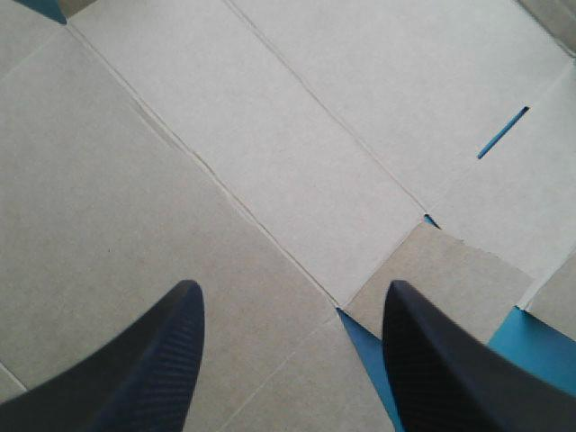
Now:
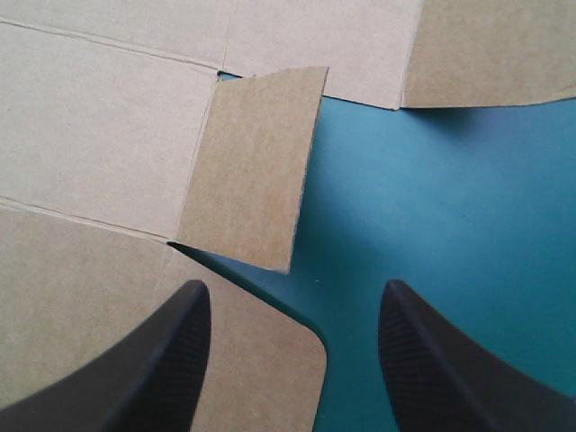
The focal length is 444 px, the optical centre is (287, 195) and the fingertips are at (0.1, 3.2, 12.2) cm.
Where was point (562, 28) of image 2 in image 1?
out of view
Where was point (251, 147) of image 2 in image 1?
[446, 288]
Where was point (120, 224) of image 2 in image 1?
[313, 276]
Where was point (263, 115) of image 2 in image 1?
[464, 274]
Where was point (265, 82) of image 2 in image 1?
[473, 252]
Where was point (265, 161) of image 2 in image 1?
[457, 307]
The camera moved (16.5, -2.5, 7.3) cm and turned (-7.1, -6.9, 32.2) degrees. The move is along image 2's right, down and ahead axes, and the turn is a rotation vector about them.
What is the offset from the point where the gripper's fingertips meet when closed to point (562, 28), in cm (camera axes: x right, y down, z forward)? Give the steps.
Match in image 1: out of view, so can't triangulate
Depth by eye ~ 18.0 cm
Right of the camera ~ 11.0 cm
Down from the camera ~ -6.7 cm
Offset = (right, down, depth) - fingertips = (11.0, -6.7, 18.0) - (0.1, 3.2, 12.2) = (10.9, -9.9, 5.8) cm
Would the fingertips close on that exact spot? no
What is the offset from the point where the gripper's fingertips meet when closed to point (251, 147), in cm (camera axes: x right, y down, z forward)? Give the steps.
Match in image 1: (446, 288)
Lens distortion: small
Corrected for the turn = (446, 288) rotated by (7.1, 6.9, -32.2) degrees = (517, 120)
Disparity in x = 517 - 251 = 266 px
Pixels from centre = 517 - 287 = 230 px
Depth = (focal length * move right - pixels from centre * move ahead) / disparity = (444 * 16.5 - 230 * 7.3) / 266 = (7326 - 1679) / 266 = 5647 / 266 = 21.2 cm
Right of the camera = (x - centre x) * depth / focal length = (251 - 287) * 21.2 / 444 = -1.7 cm
Down from the camera = (y - centre y) * depth / focal length = (147 - 195) * 21.2 / 444 = -2.3 cm
Offset = (right, down, depth) - fingertips = (-1.7, -2.3, 21.2) - (0.1, 3.2, 12.2) = (-1.8, -5.5, 9.0) cm
Would the fingertips close on that exact spot? no
